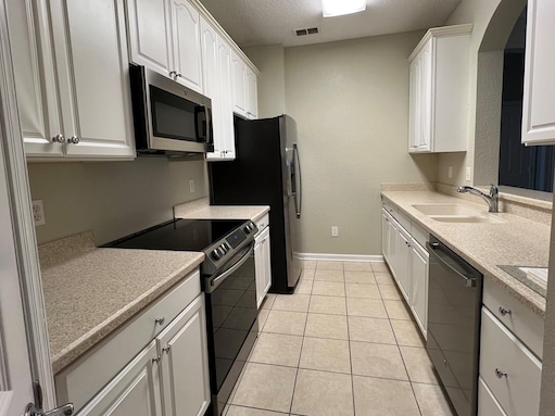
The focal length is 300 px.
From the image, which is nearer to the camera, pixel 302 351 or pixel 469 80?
pixel 302 351

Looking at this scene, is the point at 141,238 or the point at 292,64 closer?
the point at 141,238

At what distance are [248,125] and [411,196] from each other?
73.5 inches

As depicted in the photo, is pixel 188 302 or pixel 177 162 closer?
pixel 188 302

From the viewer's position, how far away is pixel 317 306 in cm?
274

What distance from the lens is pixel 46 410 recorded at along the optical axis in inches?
22.2

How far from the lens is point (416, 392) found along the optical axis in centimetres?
177

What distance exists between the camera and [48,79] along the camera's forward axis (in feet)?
3.13

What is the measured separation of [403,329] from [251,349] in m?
1.18

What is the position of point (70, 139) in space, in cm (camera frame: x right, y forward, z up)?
(-74, 104, 25)

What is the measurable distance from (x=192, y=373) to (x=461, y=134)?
2.81 m

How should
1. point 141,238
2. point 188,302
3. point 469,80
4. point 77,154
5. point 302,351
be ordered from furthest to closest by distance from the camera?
point 469,80
point 302,351
point 141,238
point 188,302
point 77,154

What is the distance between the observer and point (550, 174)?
6.64 ft

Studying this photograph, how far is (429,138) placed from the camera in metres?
2.74

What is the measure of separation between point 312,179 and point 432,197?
1.36m

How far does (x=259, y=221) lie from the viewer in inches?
97.3

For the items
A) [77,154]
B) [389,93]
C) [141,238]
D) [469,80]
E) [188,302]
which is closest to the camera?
[77,154]

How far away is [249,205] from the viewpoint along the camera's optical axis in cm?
282

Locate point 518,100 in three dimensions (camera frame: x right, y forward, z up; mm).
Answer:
(2071, 2523, 930)

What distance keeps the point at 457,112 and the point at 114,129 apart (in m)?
2.78

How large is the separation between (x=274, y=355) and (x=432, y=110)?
2.46m

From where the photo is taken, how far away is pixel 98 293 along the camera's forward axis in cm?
100

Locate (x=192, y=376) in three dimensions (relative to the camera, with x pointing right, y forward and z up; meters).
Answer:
(-0.37, 1.34, -0.73)
